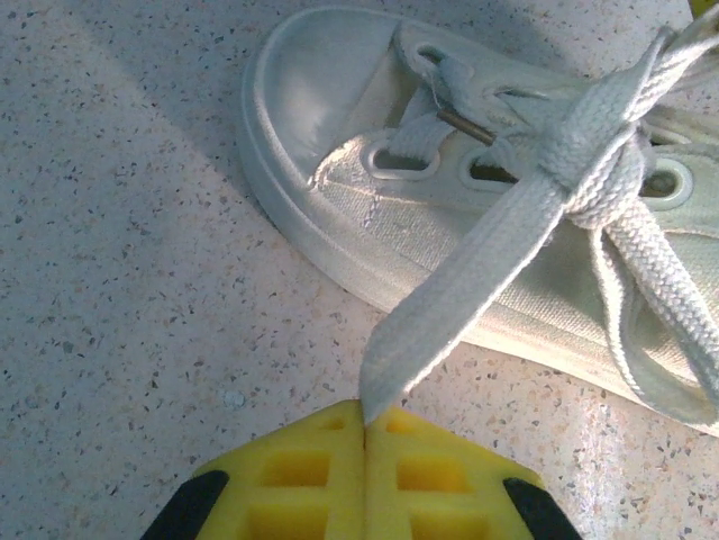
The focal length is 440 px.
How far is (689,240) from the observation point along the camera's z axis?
0.10 metres

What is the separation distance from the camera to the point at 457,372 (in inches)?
6.64

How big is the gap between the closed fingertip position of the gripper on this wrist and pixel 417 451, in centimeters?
2.5

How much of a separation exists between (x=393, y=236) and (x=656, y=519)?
138 millimetres

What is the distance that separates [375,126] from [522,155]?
4.8 centimetres

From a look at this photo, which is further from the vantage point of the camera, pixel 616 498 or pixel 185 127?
pixel 185 127

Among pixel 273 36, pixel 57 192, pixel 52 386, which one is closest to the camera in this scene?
pixel 273 36

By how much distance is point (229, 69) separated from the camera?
0.20 m

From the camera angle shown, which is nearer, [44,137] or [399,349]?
[399,349]

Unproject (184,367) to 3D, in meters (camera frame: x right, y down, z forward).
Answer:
(-0.069, 0.038, 0.171)

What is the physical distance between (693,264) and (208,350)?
6.24 inches

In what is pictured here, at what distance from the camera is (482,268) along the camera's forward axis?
0.08 m

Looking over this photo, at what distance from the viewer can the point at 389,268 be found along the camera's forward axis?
5.62 inches

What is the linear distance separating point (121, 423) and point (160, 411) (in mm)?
15

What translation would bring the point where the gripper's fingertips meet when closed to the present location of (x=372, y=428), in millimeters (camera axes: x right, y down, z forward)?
(1, -6, -16)

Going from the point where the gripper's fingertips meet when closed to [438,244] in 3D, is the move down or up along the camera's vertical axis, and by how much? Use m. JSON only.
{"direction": "up", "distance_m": 0.042}

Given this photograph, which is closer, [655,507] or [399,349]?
[399,349]

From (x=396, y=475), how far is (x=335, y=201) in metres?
0.09

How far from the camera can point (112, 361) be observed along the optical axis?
17.3cm

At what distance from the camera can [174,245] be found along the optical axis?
0.604 ft

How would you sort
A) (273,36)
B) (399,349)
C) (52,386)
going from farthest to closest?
(52,386), (273,36), (399,349)

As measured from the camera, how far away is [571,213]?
95 mm

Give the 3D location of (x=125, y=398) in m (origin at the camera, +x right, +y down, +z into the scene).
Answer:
(-0.091, 0.050, 0.169)

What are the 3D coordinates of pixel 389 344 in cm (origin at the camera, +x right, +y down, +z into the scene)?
(0.6, 1.4, 8.4)

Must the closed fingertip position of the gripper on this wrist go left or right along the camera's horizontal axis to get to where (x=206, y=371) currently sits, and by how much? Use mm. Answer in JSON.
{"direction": "left", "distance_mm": 61}

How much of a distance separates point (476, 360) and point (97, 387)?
0.489 ft

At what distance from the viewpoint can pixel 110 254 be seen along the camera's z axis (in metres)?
0.18
